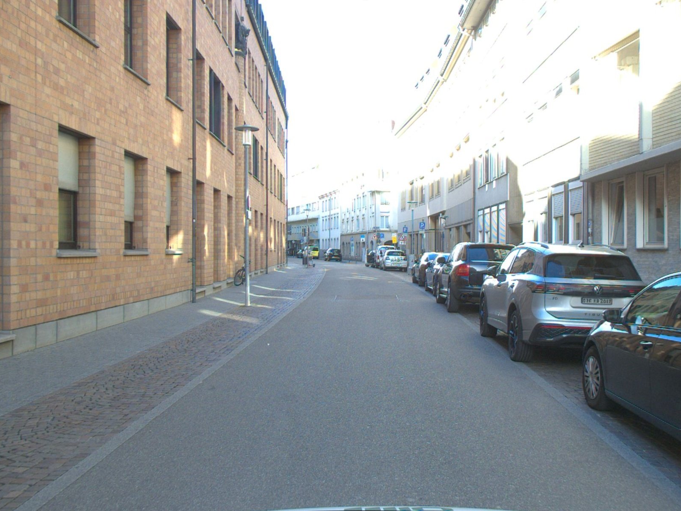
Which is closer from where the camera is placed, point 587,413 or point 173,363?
point 587,413

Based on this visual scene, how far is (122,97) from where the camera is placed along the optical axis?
14.4 m

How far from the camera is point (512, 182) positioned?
84.8 feet

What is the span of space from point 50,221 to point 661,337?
933 cm

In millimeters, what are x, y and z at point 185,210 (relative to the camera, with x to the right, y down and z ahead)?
(-4311, -1209, 19309)

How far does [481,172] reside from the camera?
32.1 m

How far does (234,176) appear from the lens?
2794 cm

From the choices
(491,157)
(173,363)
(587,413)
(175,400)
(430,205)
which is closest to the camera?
(587,413)

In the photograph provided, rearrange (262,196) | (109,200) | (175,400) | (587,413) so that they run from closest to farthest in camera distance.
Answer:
1. (587,413)
2. (175,400)
3. (109,200)
4. (262,196)

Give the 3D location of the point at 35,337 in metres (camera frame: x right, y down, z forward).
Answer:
(-4.72, 1.22, 10.80)

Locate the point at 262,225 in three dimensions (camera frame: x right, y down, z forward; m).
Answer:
(-4.69, -1.69, 41.52)

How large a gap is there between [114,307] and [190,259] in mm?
5928

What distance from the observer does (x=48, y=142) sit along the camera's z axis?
1125cm

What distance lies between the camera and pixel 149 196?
53.1 feet

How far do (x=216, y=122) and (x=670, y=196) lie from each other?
16.7 meters

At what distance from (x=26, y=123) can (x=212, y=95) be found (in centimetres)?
1329

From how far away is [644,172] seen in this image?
45.7ft

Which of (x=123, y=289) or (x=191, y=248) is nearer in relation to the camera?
(x=123, y=289)

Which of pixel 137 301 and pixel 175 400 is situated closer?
pixel 175 400

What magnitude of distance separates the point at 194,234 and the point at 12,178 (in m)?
9.92

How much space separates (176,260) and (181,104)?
13.5 feet

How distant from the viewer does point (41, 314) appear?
10997 mm

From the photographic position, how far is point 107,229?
1365 centimetres
